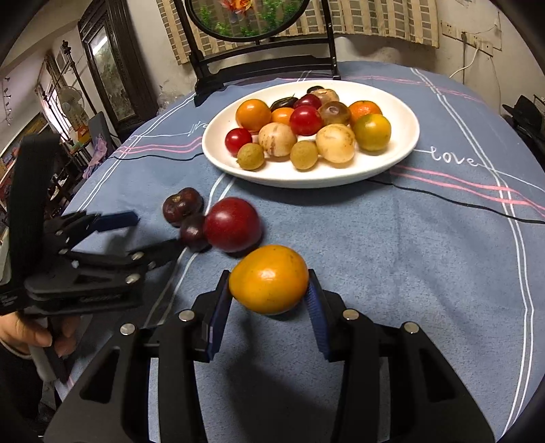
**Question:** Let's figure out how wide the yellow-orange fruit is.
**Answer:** Close to 3.8 cm.

